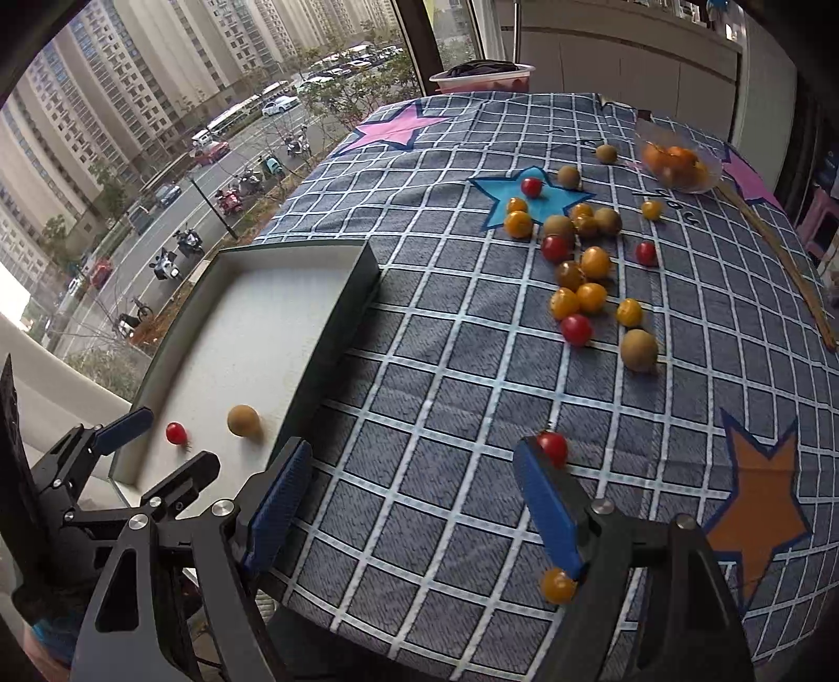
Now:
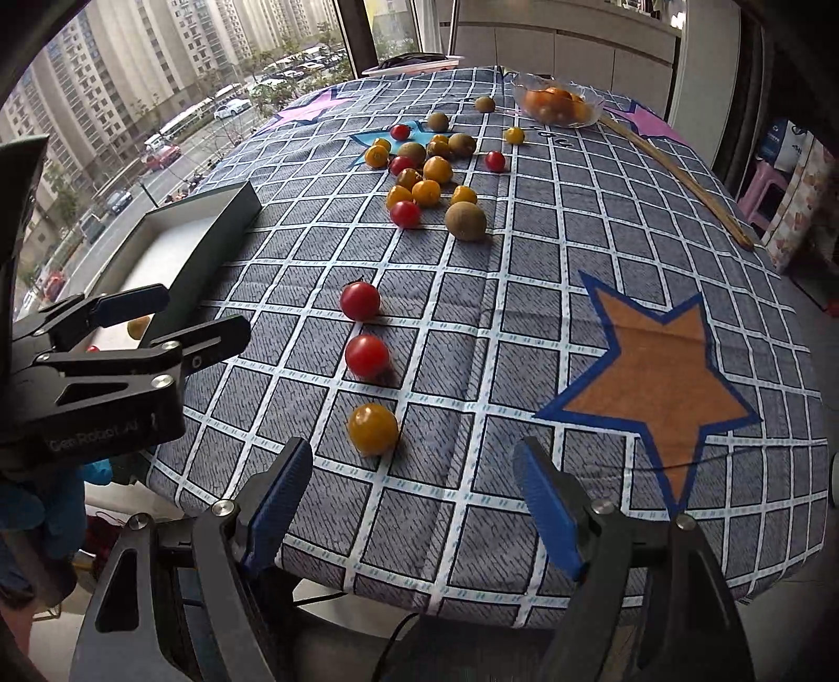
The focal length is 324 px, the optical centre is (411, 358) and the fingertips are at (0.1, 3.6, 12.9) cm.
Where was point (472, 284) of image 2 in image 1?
[643, 429]
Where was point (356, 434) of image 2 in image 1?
[552, 594]
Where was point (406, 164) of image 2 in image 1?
[561, 250]
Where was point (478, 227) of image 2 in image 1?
[651, 361]
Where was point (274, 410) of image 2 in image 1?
[453, 557]
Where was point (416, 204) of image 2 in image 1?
[586, 317]
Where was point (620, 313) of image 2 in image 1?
[743, 454]
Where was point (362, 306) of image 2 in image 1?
[553, 457]
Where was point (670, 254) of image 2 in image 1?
[781, 375]
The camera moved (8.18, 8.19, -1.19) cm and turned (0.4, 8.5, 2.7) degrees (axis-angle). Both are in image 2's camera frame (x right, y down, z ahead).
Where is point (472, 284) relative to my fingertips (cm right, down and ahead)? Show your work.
In image 1: (643, 429)
Lens distortion: too large to triangulate
Depth by eye ≈ 18.5 cm
Right of the camera ≈ 3.6 cm
Down from the camera ≈ -4.4 cm
Offset = (right, down, depth) - fingertips = (3.6, -4.4, 18.5) - (0.1, 3.6, 12.9) = (3.5, -8.0, 5.6) cm
Between the fingers? no
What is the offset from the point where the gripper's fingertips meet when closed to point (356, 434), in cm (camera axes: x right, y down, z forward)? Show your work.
In image 1: (552, 594)
Lens distortion: too large to triangulate
Depth by eye ≈ 13.7 cm
Right of the camera = (x - centre x) · depth / focal length = (356 - 411) · 13.7 / 324 = -2.3 cm
Down from the camera = (y - centre y) · depth / focal length = (434 - 358) · 13.7 / 324 = 3.2 cm
Offset = (right, down, depth) - fingertips = (-2.3, 3.2, 13.7) - (0.1, 3.6, 12.9) = (-2.4, -0.4, 0.8) cm
Between the fingers? maybe
